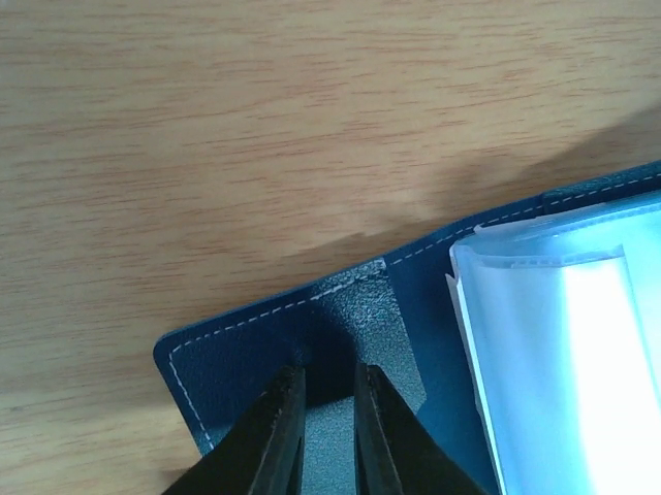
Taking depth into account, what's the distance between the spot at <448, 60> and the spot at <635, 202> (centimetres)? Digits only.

5.4

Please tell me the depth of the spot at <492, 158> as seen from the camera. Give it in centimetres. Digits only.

10.1

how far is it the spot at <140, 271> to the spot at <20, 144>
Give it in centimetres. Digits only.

3.5

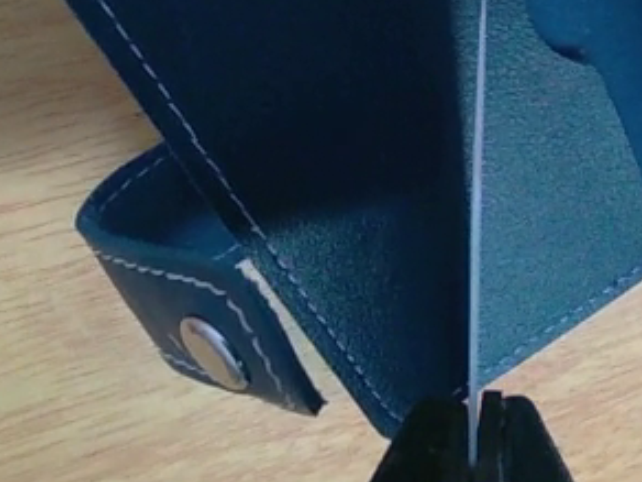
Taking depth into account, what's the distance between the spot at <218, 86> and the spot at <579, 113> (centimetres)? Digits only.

5.5

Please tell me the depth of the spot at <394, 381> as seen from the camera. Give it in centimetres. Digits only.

12.5

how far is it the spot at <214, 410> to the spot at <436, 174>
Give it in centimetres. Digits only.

6.4

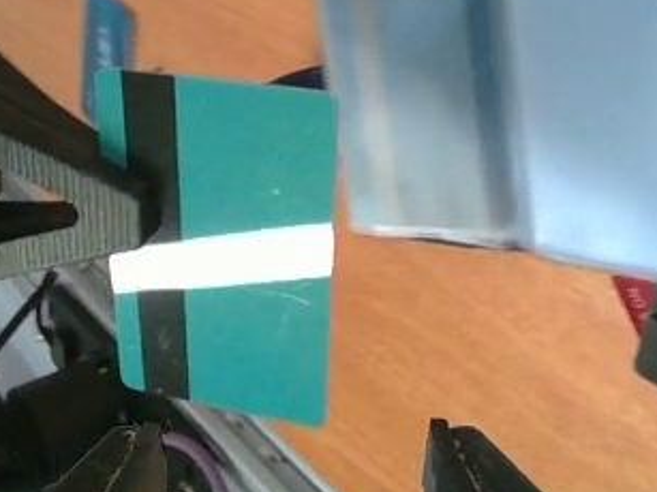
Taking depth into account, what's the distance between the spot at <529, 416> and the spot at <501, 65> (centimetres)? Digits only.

11.6

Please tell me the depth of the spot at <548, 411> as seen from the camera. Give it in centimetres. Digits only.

27.2

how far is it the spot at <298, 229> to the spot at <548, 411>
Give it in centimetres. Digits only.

13.1

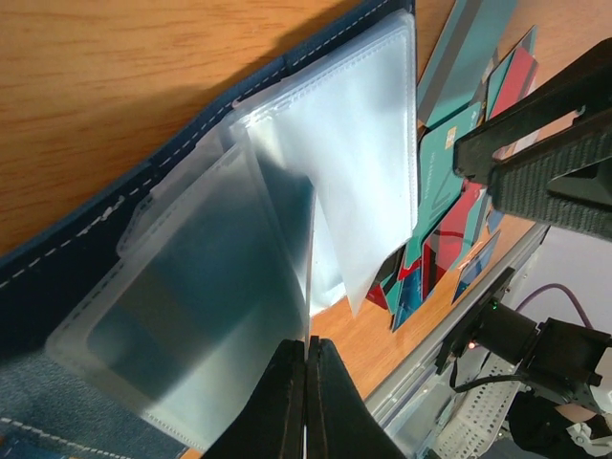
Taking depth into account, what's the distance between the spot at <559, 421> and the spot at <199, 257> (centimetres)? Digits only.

147.0

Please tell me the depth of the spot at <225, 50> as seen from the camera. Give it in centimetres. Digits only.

8.6

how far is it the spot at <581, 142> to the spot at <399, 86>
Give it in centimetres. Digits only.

5.5

